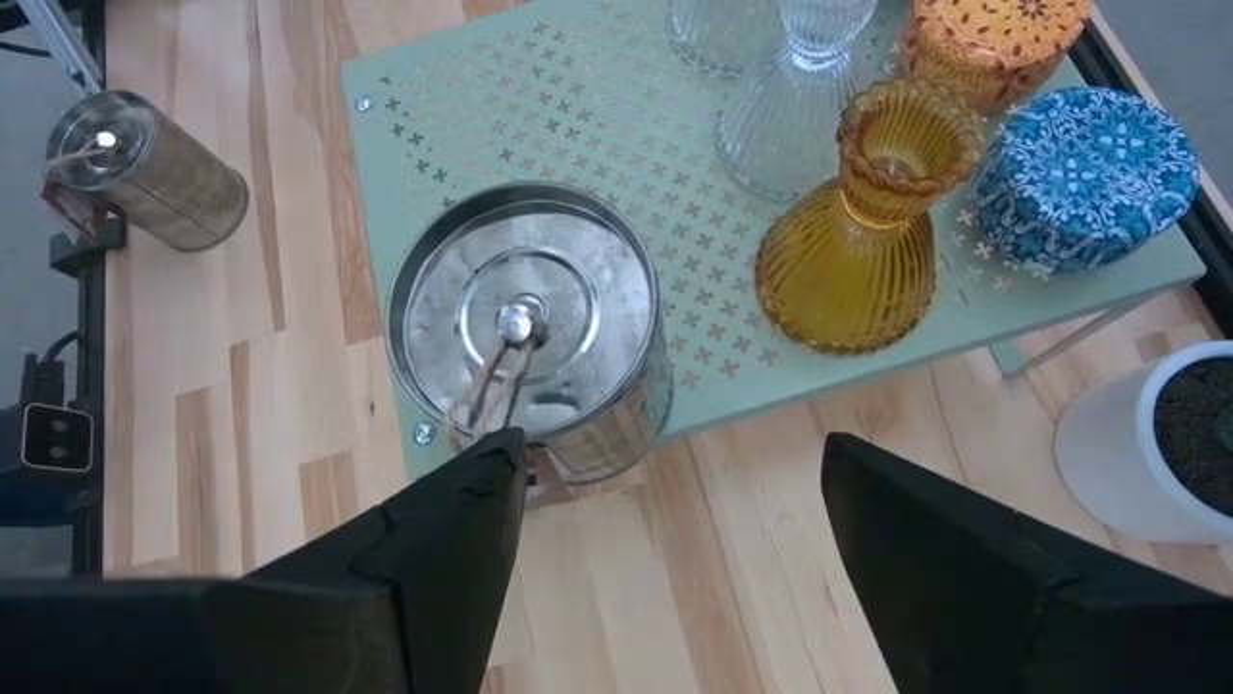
Please work out how wide the silver tin @ [160, 176] is. Report lengths in centimetres. Number only.
Answer: 6.7
Give me the range from the camera to the silver tin @ [160, 176]. Report lengths in centimetres. Number only.
Answer: 40.6
